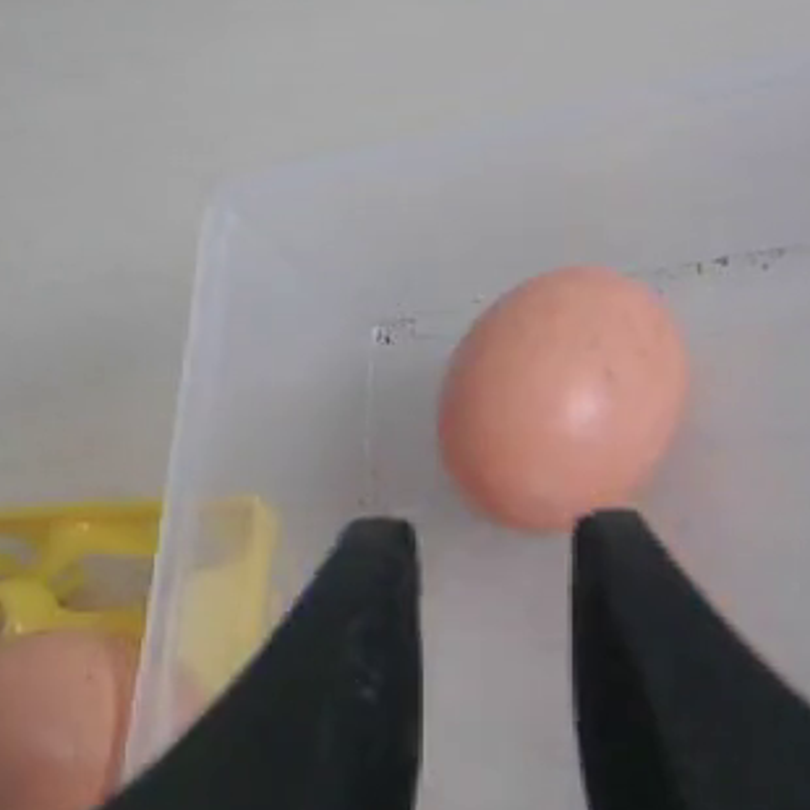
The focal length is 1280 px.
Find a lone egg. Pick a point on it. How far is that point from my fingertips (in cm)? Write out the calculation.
Where the fingertips would meet: at (494, 615), depth: about 12.0 cm
Lone egg: at (560, 395), depth: about 22.8 cm
Forward = object depth - fingertip depth = 22.8 - 12.0 = 10.8 cm
Right of the fingertips: about 1.3 cm
Down from the fingertips: about -0.8 cm
Distance = sqrt(forward^2 + right^2 + down^2) = sqrt(10.8^2 + 1.3^2 + (-0.8)^2) = 10.9 cm
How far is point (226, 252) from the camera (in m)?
0.25
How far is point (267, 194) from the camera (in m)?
0.25
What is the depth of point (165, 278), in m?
0.33
